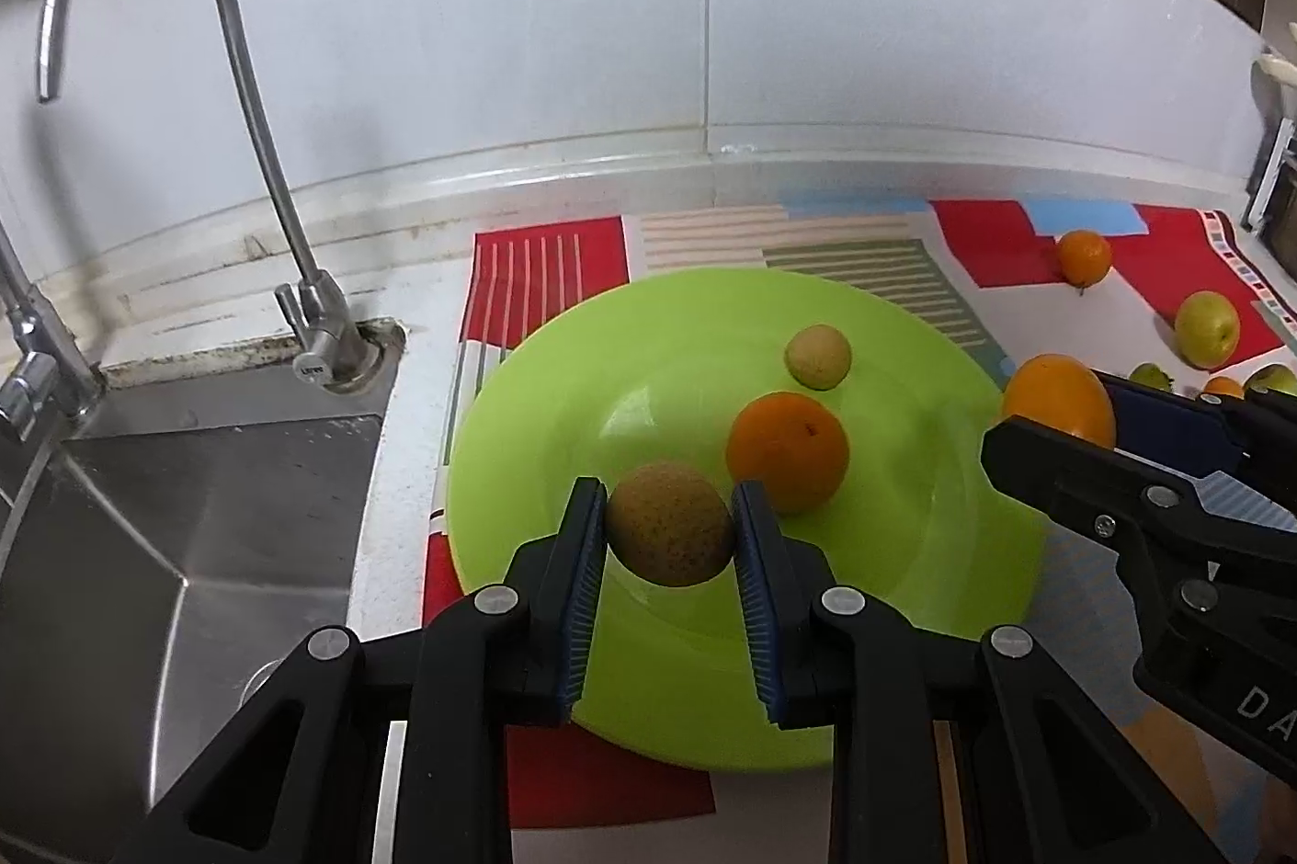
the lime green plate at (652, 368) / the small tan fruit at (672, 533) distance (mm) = 142
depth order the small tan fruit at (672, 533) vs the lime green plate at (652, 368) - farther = lime green plate
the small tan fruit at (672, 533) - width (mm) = 25
